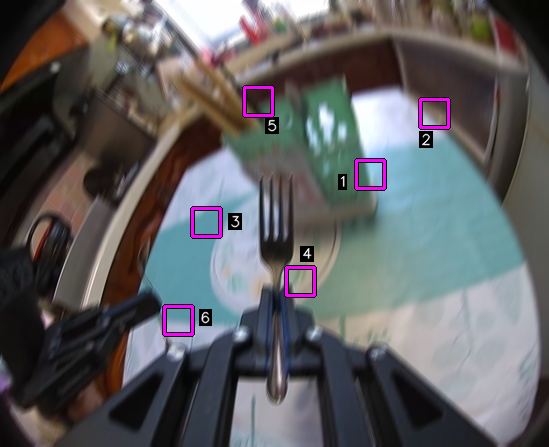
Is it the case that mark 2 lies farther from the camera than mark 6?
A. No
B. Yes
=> B. Yes
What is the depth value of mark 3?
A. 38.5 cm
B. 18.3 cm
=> A. 38.5 cm
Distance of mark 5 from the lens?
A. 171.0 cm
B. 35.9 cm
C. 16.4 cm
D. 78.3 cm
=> D. 78.3 cm
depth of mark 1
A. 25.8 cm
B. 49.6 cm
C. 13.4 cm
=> A. 25.8 cm
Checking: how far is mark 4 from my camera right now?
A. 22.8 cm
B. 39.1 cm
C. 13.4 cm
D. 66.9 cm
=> A. 22.8 cm
